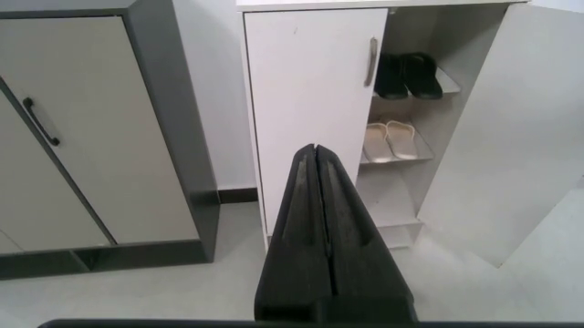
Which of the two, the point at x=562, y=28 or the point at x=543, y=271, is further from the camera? the point at x=543, y=271
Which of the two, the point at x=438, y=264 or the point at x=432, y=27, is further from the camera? the point at x=438, y=264
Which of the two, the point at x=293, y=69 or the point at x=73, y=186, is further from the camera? the point at x=73, y=186
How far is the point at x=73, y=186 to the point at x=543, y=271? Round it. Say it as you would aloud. one hundred thirty-two centimetres
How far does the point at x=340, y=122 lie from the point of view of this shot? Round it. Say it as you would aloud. sixty-three centimetres
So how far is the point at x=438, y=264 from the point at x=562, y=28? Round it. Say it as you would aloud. seventy centimetres
